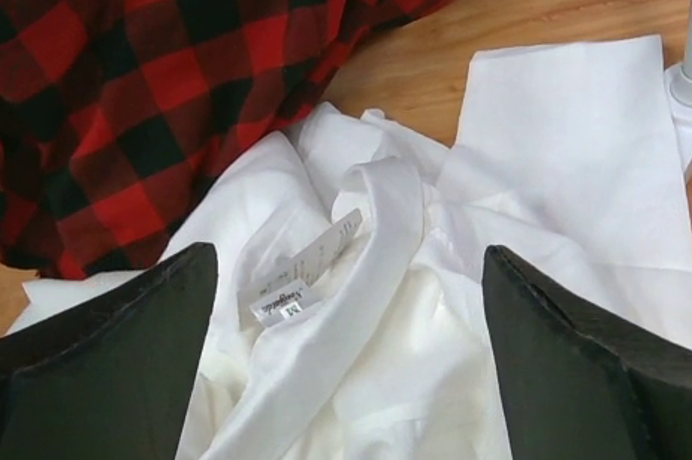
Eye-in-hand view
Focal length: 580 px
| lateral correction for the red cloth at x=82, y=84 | left |
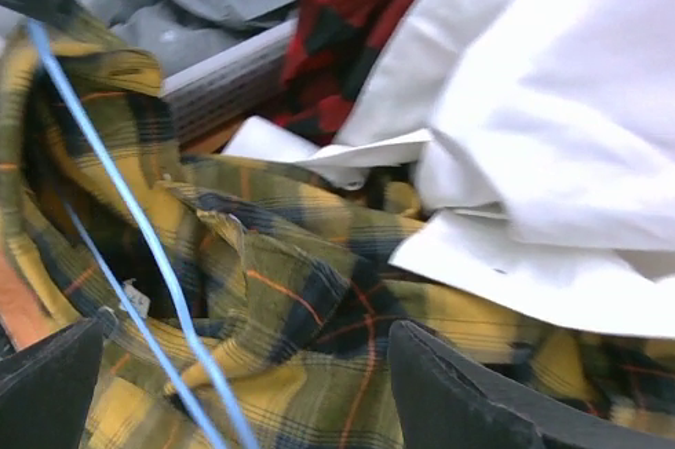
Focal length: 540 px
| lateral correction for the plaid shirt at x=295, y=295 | right |
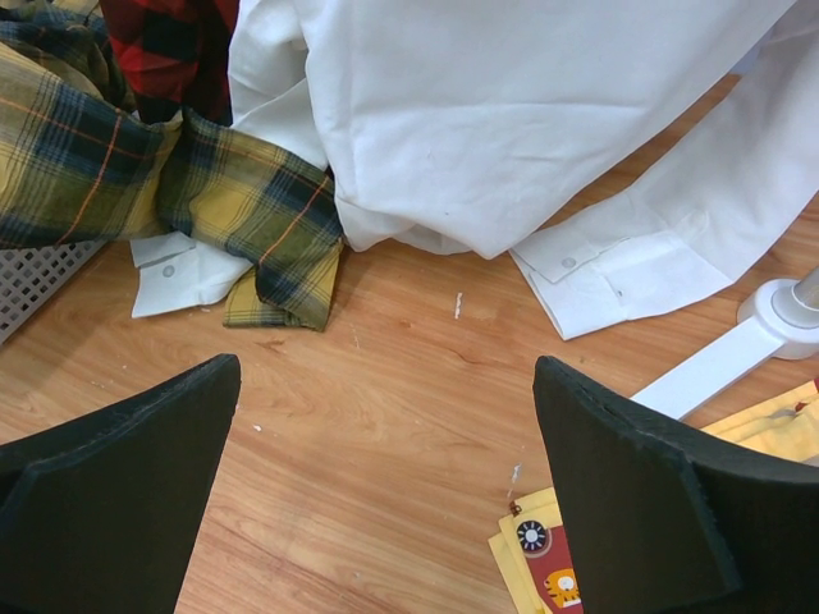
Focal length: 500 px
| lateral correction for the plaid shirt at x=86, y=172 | left |
